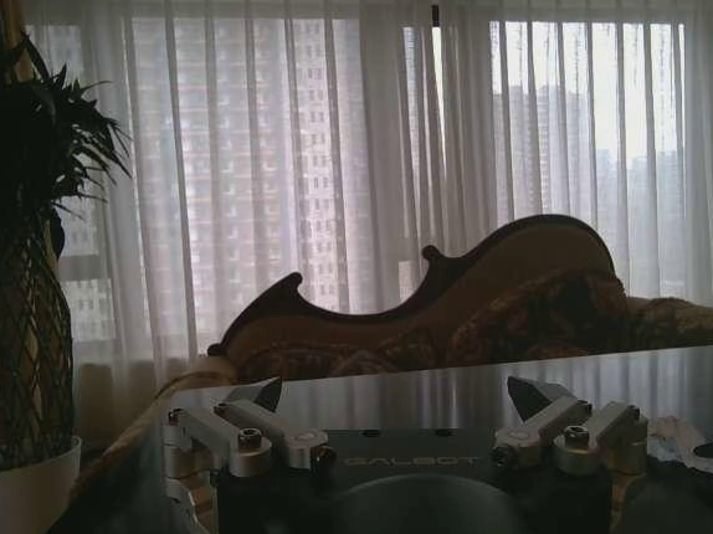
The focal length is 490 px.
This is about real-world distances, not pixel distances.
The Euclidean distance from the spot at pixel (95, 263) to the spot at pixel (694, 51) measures 3.46 m.
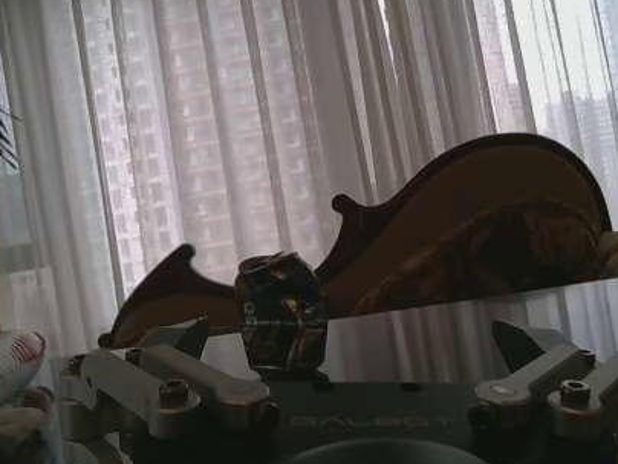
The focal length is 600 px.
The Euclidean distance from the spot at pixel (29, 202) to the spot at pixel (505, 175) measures 2.11 m.
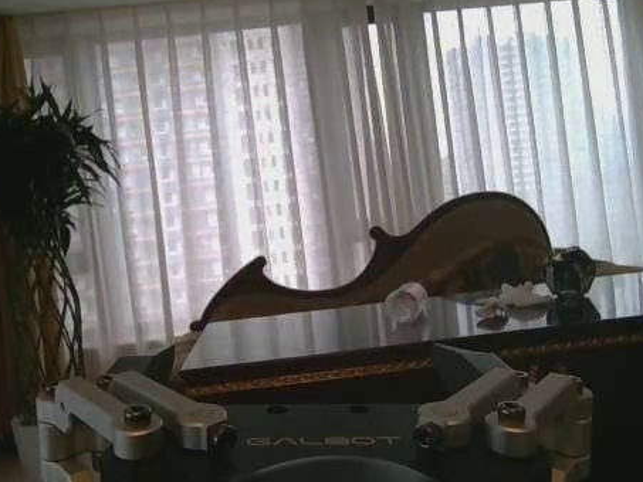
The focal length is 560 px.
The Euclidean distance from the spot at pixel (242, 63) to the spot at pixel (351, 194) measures 0.97 m.
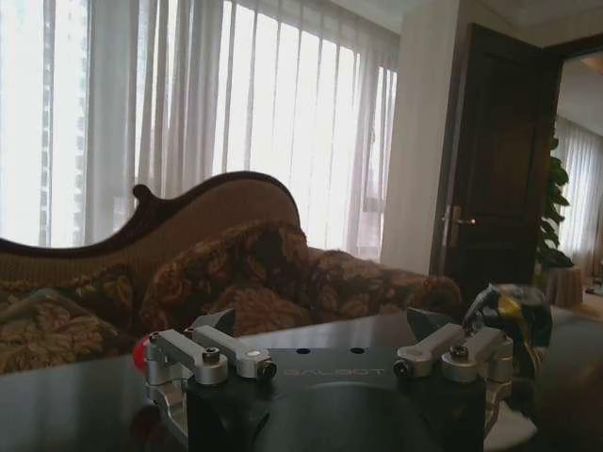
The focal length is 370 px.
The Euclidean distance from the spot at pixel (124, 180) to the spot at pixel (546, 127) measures 2.55 m.
